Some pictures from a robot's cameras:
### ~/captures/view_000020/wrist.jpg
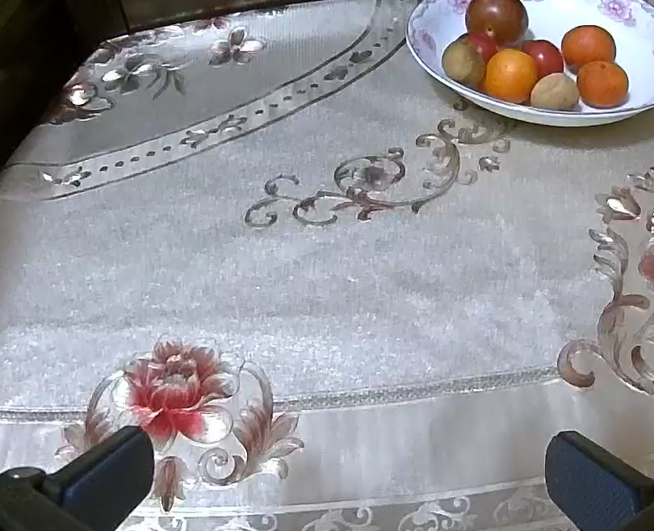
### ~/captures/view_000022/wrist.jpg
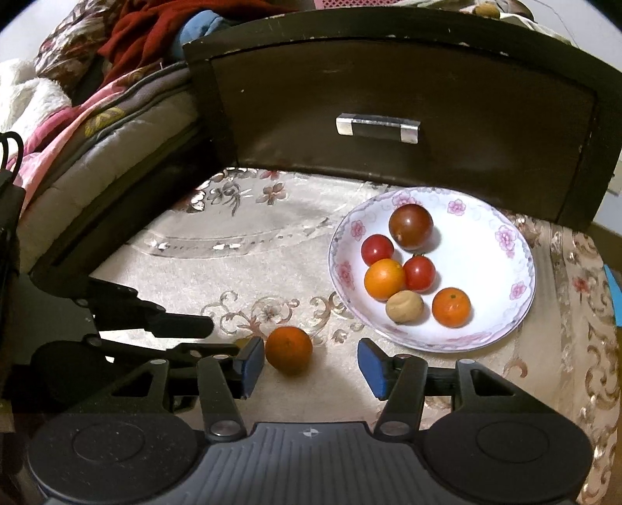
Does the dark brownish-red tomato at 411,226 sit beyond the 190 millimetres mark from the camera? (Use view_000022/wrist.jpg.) yes
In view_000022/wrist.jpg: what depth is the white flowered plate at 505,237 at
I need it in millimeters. 226 millimetres
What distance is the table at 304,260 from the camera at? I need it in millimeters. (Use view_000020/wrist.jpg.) 289 millimetres
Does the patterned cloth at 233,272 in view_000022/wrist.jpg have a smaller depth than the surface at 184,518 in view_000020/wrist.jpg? no
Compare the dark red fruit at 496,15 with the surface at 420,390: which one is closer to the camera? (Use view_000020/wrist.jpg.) the surface at 420,390
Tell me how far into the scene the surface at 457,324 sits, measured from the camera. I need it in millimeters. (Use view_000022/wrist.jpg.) 193 millimetres
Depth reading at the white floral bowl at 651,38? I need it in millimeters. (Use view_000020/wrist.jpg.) 340 millimetres
